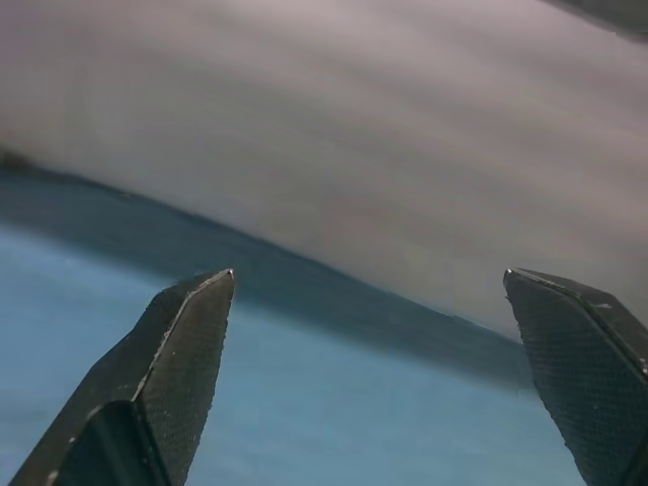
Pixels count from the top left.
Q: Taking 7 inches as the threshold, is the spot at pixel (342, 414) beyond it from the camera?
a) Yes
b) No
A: a) Yes
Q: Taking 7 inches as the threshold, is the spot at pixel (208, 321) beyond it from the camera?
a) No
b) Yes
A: a) No
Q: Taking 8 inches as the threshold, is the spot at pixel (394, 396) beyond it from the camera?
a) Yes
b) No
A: a) Yes
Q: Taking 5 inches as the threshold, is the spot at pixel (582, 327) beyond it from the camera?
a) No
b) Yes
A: a) No
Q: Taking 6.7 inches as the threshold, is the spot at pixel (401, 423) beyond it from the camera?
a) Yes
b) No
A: a) Yes
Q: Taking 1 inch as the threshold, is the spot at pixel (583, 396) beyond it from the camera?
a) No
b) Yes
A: b) Yes
